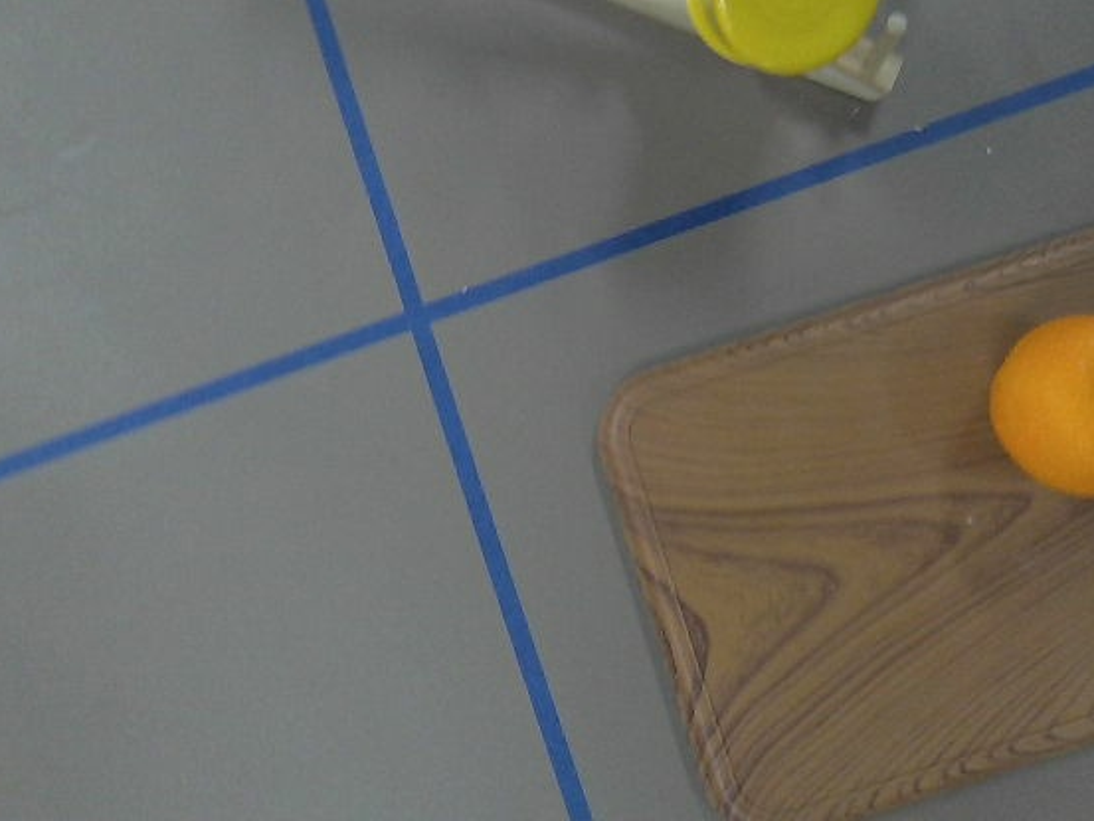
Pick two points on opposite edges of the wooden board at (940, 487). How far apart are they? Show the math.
Real span ≈ 21.9 cm
Opposite edges: (880, 299), (1028, 763)
Span in the image = √((1028 - 880)² + (763 - 299)²) = 487 px
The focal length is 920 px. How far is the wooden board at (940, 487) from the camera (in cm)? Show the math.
Distance from the camera = focal length × real span / span in the image = 920 × 21.9 / 487 = 41.4 cm
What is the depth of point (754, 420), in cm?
43.1
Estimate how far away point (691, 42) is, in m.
0.468
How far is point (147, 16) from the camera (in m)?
0.484
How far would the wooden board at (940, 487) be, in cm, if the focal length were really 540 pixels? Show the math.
Distance from the camera = focal length × real span / span in the image = 540 × 21.9 / 487 = 24.3 cm
